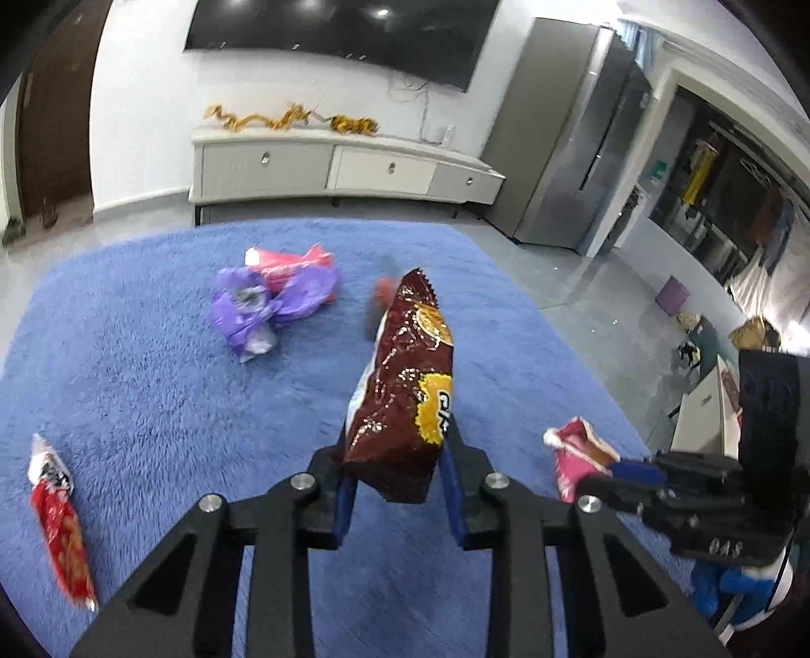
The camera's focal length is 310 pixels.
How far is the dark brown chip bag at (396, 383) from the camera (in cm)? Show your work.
Real size ~ 3.5 cm
Endpoints: (361, 375), (451, 396)
Size in pixels = sqrt((451 - 361)**2 + (396 - 375)**2) = 92 px
Distance = focal length * real size / size in pixels = 310 * 3.5 / 92 = 11.8 cm
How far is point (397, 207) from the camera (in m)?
1.710
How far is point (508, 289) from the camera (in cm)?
36.1
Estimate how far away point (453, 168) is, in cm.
154.6
